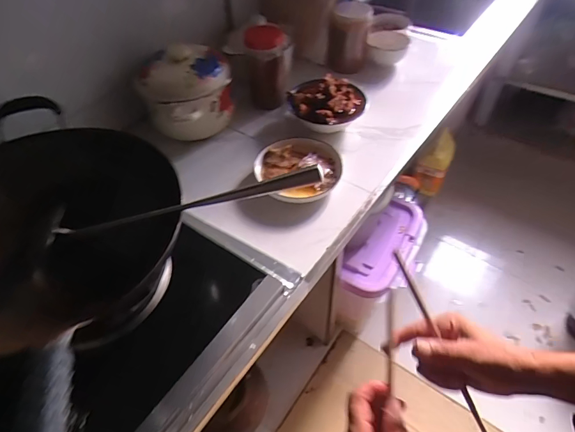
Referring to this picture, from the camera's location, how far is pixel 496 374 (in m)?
0.37

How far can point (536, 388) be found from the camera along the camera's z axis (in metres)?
0.37

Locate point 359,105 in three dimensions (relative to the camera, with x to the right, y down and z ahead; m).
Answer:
(0.166, -0.256, 0.851)

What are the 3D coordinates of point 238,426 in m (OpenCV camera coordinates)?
(-0.127, 0.548, 0.957)

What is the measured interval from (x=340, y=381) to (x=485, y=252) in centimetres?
112.1

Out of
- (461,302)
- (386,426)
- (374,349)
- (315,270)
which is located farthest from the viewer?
(461,302)

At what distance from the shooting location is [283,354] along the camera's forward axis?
1.29 meters

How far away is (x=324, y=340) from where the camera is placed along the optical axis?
4.325ft

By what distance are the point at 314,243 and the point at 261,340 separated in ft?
0.65

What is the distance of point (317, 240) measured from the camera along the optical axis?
667 millimetres

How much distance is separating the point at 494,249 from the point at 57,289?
1979mm

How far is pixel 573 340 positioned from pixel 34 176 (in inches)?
69.54

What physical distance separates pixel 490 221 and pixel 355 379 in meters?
1.18

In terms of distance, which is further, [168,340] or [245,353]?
[168,340]

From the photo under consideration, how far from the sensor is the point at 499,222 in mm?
1953

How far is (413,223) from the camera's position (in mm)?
1258

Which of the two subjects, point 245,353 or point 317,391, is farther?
point 317,391

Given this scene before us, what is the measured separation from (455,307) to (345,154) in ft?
3.37

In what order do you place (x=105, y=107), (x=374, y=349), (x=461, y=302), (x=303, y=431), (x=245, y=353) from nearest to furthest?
(x=245, y=353)
(x=105, y=107)
(x=303, y=431)
(x=374, y=349)
(x=461, y=302)

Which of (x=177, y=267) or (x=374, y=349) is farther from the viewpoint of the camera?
(x=374, y=349)

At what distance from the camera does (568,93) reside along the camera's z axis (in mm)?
1971

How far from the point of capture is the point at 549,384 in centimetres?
36.4

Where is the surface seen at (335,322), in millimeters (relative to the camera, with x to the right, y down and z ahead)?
(182, 408, 1409)
